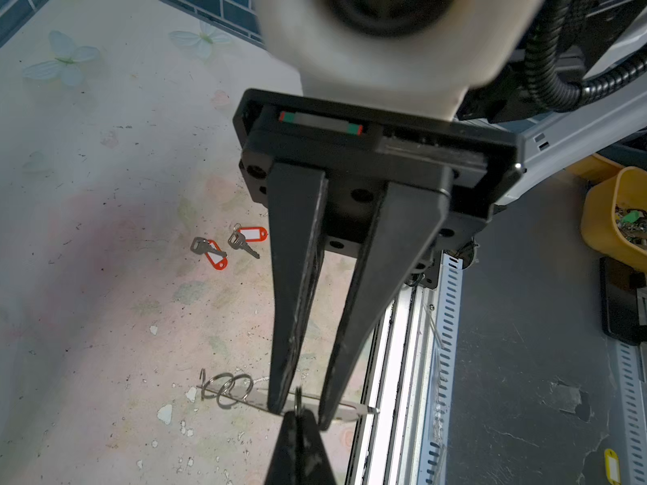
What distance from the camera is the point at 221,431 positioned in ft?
1.046

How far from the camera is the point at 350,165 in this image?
0.100 meters

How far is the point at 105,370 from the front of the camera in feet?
0.997

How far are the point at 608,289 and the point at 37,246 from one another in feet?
3.236

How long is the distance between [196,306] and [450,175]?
360 millimetres

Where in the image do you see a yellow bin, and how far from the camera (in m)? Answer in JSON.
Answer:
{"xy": [607, 218], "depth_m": 0.595}

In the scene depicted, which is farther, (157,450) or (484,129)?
(157,450)

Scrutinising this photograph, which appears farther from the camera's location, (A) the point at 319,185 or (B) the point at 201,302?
(B) the point at 201,302

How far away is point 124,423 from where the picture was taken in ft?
0.955

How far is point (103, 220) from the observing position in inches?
14.40

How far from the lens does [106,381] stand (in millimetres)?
300

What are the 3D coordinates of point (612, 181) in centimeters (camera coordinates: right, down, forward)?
(57.6, -11.2, 62.3)

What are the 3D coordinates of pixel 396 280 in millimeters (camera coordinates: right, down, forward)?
(24, 13, 95)

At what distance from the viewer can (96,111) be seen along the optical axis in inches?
16.58

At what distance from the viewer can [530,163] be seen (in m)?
0.338

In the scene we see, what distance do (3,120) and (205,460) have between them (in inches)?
21.36

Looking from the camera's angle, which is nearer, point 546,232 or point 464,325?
point 464,325

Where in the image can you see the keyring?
[238,396]

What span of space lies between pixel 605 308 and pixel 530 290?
161mm
